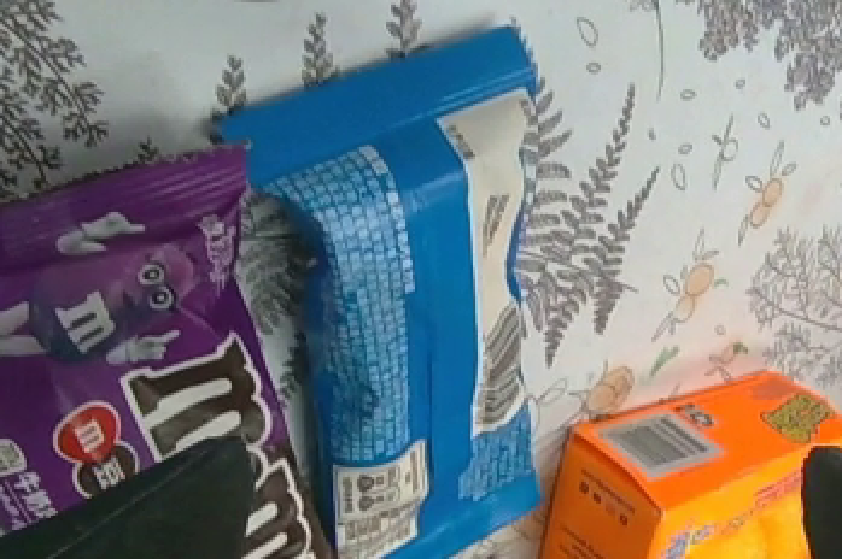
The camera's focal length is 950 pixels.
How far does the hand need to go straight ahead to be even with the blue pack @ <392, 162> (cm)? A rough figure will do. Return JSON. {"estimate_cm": 6}
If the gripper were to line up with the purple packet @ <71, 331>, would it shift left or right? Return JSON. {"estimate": "left"}
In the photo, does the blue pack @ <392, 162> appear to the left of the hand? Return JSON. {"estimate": true}
